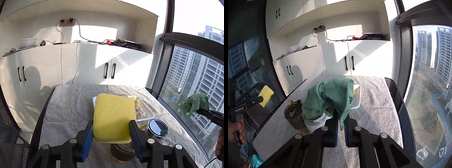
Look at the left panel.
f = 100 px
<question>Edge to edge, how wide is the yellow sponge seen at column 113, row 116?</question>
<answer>Looks like 4.8cm.</answer>
